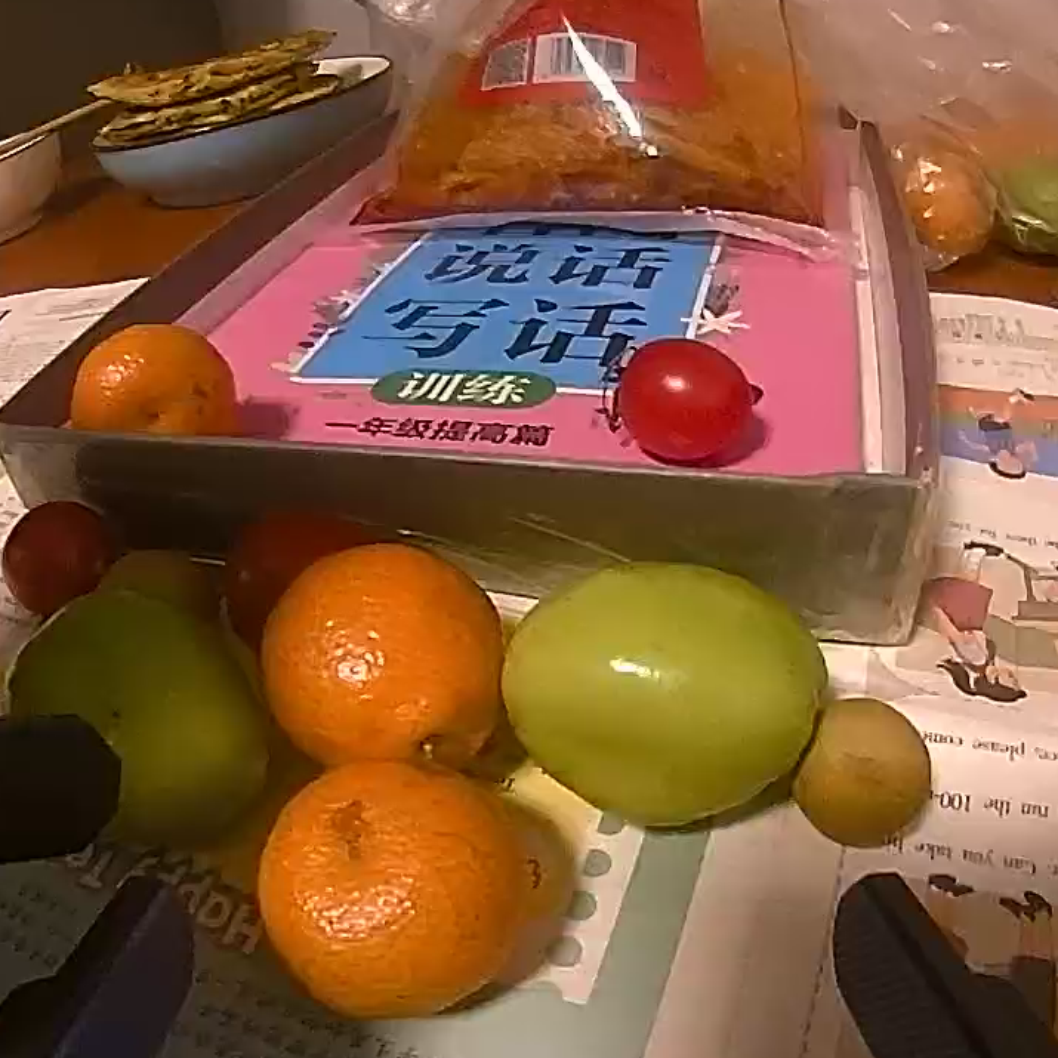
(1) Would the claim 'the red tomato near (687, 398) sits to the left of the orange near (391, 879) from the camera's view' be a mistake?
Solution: Yes
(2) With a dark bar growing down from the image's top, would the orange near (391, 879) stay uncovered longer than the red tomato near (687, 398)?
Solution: Yes
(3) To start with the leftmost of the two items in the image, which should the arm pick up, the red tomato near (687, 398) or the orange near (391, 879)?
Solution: The orange
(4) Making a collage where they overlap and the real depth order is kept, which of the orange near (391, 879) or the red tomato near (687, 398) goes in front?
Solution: The orange
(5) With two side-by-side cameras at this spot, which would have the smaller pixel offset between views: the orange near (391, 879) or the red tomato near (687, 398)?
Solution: The red tomato
